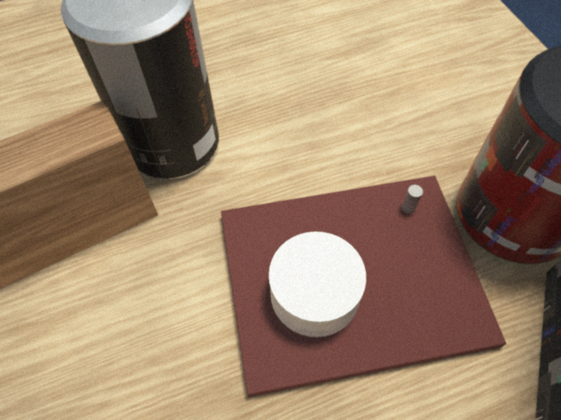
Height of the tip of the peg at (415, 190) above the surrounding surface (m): 0.02m
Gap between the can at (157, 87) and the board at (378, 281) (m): 0.04m
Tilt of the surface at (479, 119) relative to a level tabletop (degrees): 0°
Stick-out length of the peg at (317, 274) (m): 0.03m
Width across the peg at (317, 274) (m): 0.05m
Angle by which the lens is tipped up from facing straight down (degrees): 31°
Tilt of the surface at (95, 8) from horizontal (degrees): 0°
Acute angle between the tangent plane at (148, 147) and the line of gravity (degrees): 0°
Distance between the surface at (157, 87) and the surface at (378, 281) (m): 0.16m
